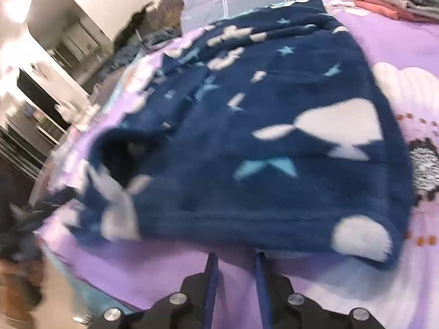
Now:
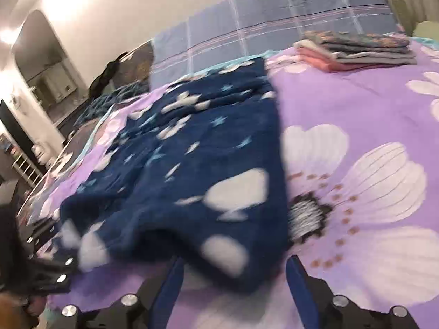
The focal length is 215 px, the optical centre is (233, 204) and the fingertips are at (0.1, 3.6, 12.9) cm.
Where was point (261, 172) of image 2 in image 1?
[367, 103]
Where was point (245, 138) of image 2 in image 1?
[332, 67]
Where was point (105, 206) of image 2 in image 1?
[145, 149]
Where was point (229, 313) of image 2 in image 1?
[348, 290]
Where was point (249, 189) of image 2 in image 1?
[358, 122]
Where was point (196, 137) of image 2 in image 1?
[260, 66]
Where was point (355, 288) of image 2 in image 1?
out of view
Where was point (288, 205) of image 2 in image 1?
[407, 149]
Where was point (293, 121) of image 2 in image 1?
[379, 58]
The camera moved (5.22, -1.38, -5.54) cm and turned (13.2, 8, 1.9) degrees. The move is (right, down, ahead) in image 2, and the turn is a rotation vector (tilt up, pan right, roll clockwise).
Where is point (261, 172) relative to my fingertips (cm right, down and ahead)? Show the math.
Match in image 1: (367, 103)
Lens distortion: too large to triangulate
Depth: about 20.2 cm
Right of the camera = (x - centre x) * depth / focal length = (261 - 233) * 20.2 / 215 = 2.6 cm
Down from the camera = (y - centre y) * depth / focal length = (172 - 204) * 20.2 / 215 = -3.0 cm
From the fingertips = (right, down, depth) - fingertips = (2.6, -3.0, 20.2) - (0.1, 3.6, 12.9) = (2.5, -6.6, 7.3) cm
Would the fingertips close on that exact spot? no
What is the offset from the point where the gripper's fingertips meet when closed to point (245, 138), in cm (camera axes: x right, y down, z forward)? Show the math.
Match in image 1: (332, 67)
Lens distortion: too large to triangulate
Depth: about 24.8 cm
Right of the camera: about 1.4 cm
Down from the camera: about -7.9 cm
From the fingertips = (right, down, depth) - fingertips = (1.4, -7.9, 24.8) - (0.1, 3.6, 12.9) = (1.3, -11.5, 11.9) cm
Would the fingertips close on that exact spot? no
